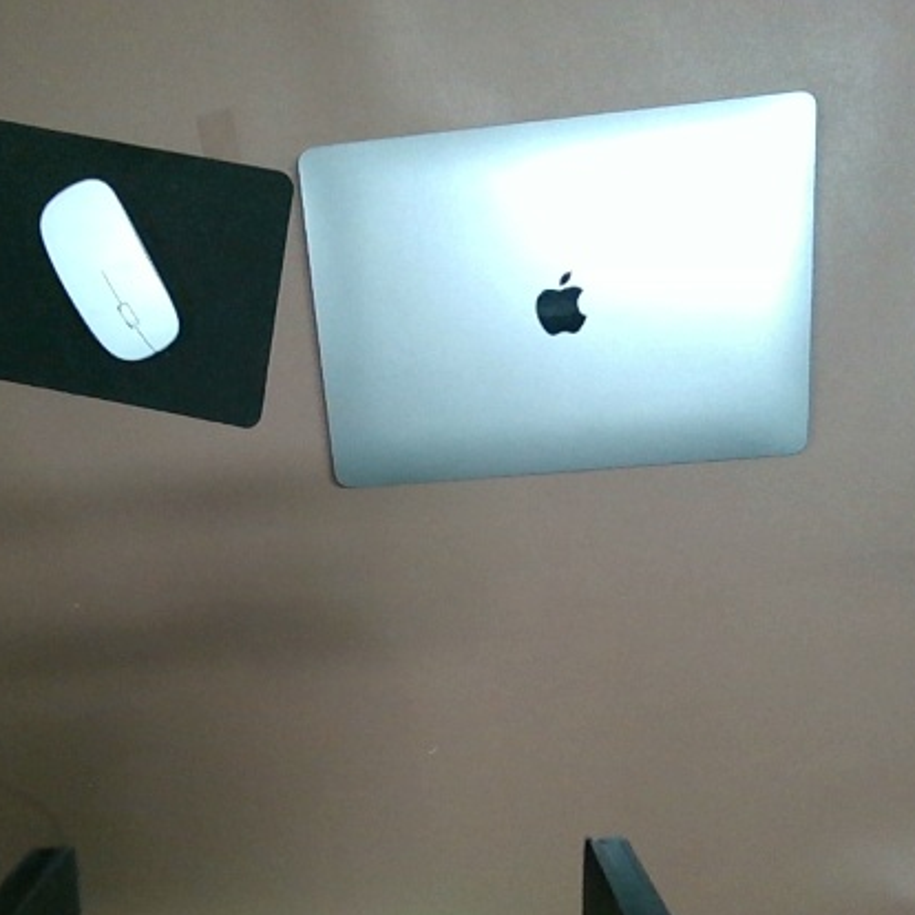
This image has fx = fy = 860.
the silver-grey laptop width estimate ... 21 cm.
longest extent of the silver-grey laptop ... 30 cm.
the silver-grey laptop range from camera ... 53 cm.
